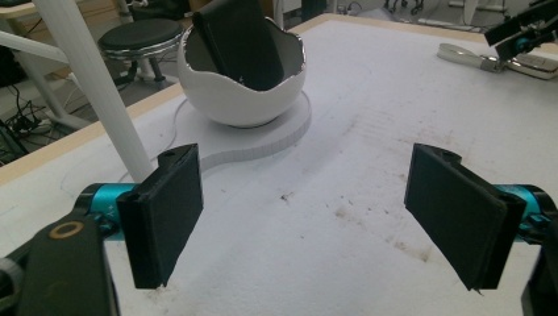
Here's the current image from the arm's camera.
<question>Is the bowl at <240, 99> or point <386, 48> the nearer one?</question>
<answer>bowl at <240, 99></answer>
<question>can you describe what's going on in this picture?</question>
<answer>a gripper with two black fingers is open over a white, slightly dirty table. a white bowl with a wavy, shiny rim sits on a pale base towards the back, with something black and flat-sided in it. there's a metal object off to the right, and a stool and some cables on the floor behind.</answer>
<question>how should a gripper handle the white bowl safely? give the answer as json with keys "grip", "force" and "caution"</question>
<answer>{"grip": "pinch one side of the wall near the rim", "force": "gentle but firm", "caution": "keep it upright so the black thing inside doesn't fall out, and treat it as breakable"}</answer>
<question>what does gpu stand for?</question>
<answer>graphics processing unit</answer>
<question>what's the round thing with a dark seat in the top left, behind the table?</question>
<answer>a stool</answer>
<question>How much further from the camera does point <136, 82> appear to be than point <495, 302>? Measure in cm.</question>
<answer>171.3</answer>
<question>depth from camera for the point at <240, 42>
Measure in cm.</question>
<answer>28.0</answer>
